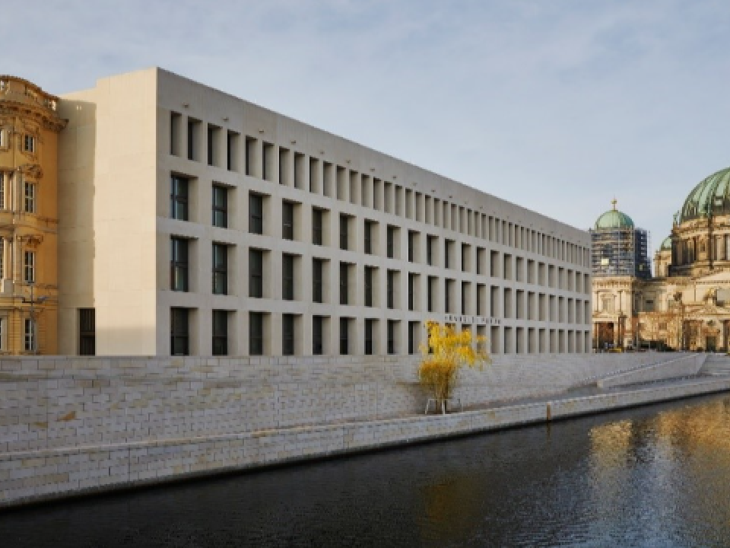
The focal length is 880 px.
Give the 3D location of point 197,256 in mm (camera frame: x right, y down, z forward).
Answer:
(-9000, -919, 47461)

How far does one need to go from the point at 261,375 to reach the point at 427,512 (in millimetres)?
13180

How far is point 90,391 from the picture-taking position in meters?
33.9

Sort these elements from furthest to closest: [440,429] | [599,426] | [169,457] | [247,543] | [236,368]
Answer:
[599,426]
[440,429]
[236,368]
[169,457]
[247,543]

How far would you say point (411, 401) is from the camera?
2062 inches

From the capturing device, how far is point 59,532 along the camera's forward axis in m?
27.3

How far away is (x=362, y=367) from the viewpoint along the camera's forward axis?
49000 millimetres

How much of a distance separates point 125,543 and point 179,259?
22653mm

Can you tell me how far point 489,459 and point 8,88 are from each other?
3047 cm

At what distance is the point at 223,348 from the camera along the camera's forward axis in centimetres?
4987

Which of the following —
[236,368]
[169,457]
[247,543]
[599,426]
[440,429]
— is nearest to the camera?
[247,543]

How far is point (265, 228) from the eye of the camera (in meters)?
52.9

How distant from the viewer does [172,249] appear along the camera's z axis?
153ft

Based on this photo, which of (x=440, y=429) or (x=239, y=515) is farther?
(x=440, y=429)

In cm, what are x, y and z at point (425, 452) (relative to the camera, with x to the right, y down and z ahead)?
(304, 898, 4453)

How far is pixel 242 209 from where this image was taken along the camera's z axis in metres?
50.4

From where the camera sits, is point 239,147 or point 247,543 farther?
point 239,147

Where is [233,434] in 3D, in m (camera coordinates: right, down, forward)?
(-5.61, 6.88, 37.84)

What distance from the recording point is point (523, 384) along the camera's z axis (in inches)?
2621

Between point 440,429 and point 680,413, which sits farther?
point 680,413

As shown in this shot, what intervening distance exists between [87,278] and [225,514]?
21.4 m

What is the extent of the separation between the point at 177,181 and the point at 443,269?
3030 cm

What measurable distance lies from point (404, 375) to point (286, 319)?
854 centimetres
